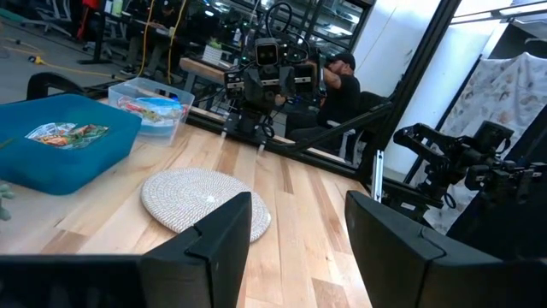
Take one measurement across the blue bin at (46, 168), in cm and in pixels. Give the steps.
Real span ≈ 17.1 cm
Edge pixels: (7, 144), (132, 144)
Span in the image = 132 - 7 = 125 px
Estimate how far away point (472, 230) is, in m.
2.229
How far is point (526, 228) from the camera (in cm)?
184.9
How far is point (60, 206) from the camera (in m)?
0.314
